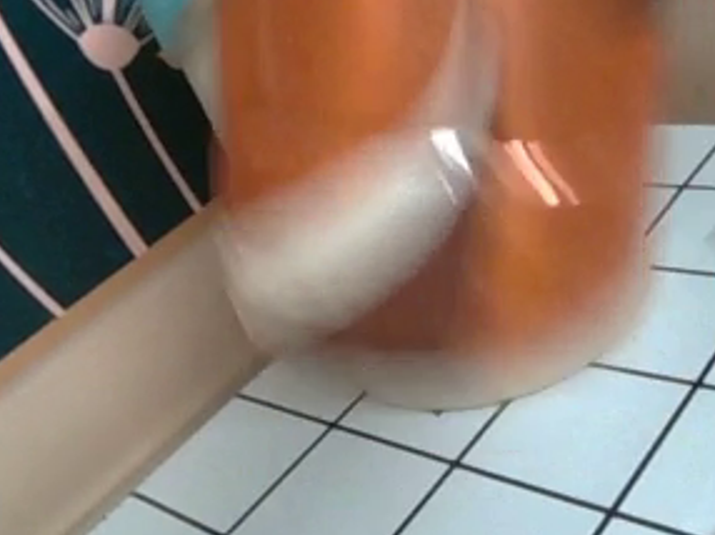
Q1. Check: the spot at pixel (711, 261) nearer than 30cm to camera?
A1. no

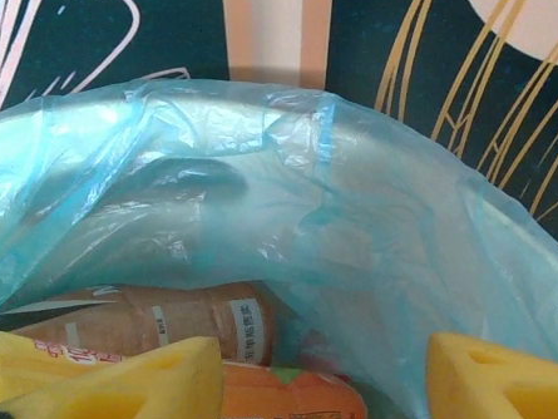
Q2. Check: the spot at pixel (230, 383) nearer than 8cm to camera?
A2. no

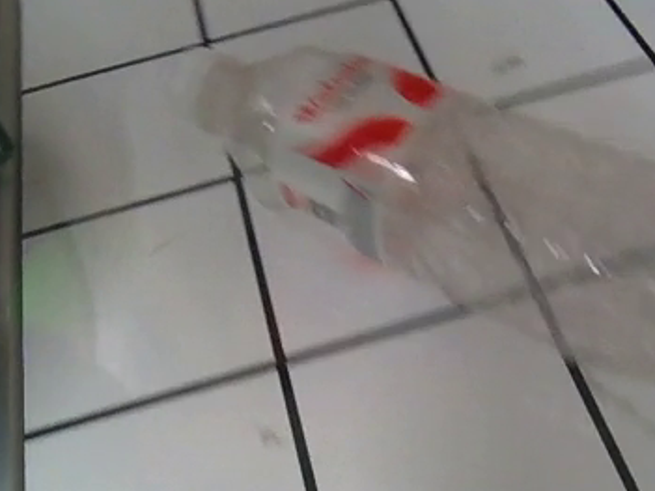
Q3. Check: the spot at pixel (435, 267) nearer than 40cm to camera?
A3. yes

